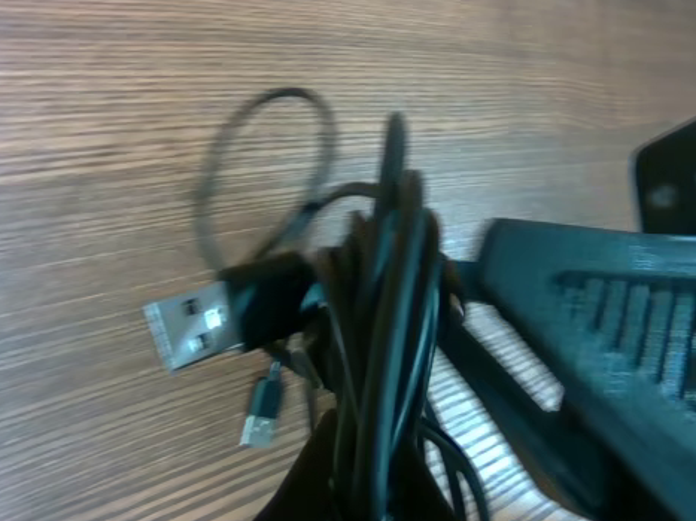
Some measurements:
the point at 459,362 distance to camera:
4.8in.
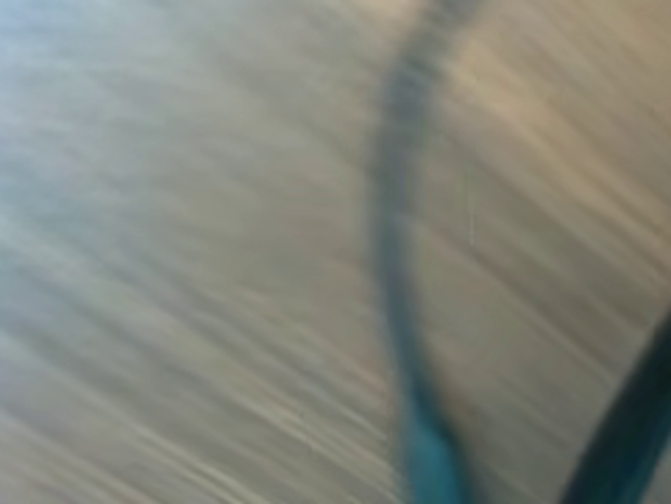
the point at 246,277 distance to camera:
7.2in.
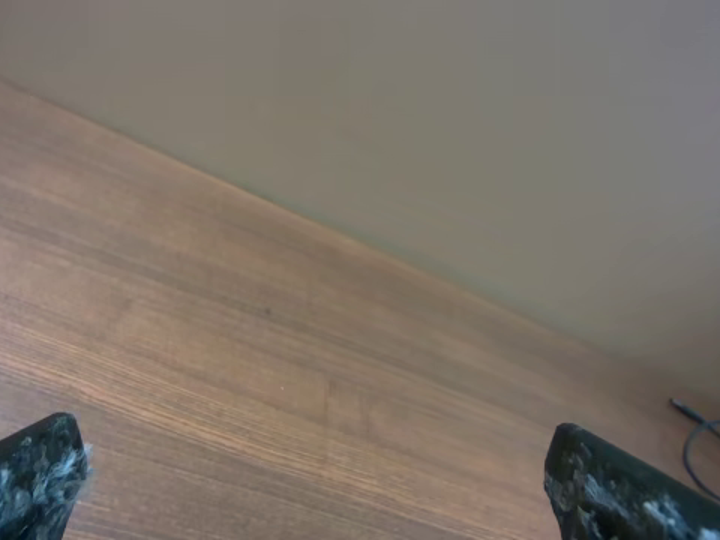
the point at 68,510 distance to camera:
3.4in.
